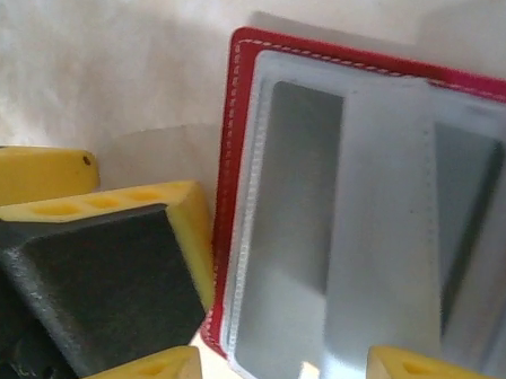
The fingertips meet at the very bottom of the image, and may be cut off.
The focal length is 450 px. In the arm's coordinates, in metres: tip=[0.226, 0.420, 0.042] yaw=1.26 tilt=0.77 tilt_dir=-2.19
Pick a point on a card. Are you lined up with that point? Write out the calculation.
Card: at (293, 240)
Where the gripper would land if it went straight down: (319, 344)
Gap right in the picture ≈ -0.020 m
Gap up in the picture ≈ 0.017 m
Picture right, in the arm's axes = (cos(yaw), sin(yaw)) = (cos(1.26), sin(1.26)) = (0.306, 0.952)
Picture up, in the arm's axes = (-sin(yaw), cos(yaw)) = (-0.952, 0.306)
Move = gap right × picture right + gap up × picture up = -0.020 × (0.306, 0.952) + 0.017 × (-0.952, 0.306) = (-0.022, -0.014) m
Goal = tip + move = (0.226, 0.420) + (-0.022, -0.014) = (0.204, 0.406) m
Length of the move = √((-0.022)² + (-0.014)²) = 0.026 m
Lined up (within 0.02 m)? 0.026 ≥ 0.02, so no
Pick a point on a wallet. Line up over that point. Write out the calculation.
Wallet: at (226, 149)
Where the gripper would land if it went straight down: (319, 344)
Gap right in the picture ≈ -0.047 m
Gap up in the picture ≈ 0.039 m
Picture right, in the arm's axes = (cos(yaw), sin(yaw)) = (cos(1.26), sin(1.26)) = (0.306, 0.952)
Picture up, in the arm's axes = (-sin(yaw), cos(yaw)) = (-0.952, 0.306)
Move = gap right × picture right + gap up × picture up = -0.047 × (0.306, 0.952) + 0.039 × (-0.952, 0.306) = (-0.052, -0.033) m
Goal = tip + move = (0.226, 0.420) + (-0.052, -0.033) = (0.174, 0.387) m
Length of the move = √((-0.052)² + (-0.033)²) = 0.062 m
Lined up to begin with (within 0.02 m)? 0.062 ≥ 0.02, so no
